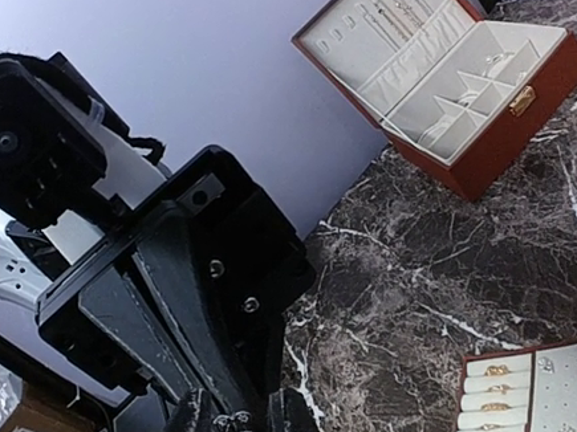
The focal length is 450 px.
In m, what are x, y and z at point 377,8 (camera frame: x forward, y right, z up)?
(0.579, 0.129, 0.284)

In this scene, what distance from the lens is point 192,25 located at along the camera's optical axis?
1.910 ft

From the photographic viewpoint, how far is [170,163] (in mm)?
623

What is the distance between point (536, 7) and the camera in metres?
0.601

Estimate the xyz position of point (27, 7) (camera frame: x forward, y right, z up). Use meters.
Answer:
(0.488, -0.345, 0.276)

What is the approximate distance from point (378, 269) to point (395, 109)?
225 millimetres

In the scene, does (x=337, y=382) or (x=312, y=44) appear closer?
(x=337, y=382)

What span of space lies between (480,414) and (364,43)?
0.482m

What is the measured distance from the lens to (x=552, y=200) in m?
0.397

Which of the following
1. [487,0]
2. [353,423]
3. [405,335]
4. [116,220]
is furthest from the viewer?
[487,0]

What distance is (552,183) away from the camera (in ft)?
1.346

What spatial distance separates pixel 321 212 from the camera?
73.3 cm

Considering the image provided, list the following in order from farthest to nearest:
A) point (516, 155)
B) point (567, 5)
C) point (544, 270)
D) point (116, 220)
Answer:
point (567, 5)
point (516, 155)
point (544, 270)
point (116, 220)

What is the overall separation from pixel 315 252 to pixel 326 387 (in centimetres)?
22.1

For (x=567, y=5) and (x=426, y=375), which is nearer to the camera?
(x=426, y=375)

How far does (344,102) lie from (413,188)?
205 millimetres

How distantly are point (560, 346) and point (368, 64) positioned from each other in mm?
443

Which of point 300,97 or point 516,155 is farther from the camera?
point 300,97

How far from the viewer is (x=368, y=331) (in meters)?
0.470

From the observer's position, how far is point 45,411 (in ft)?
2.052

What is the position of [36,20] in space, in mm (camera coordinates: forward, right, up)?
(499, -333, 258)

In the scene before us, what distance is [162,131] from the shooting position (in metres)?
0.608

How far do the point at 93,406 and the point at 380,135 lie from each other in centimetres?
65.9
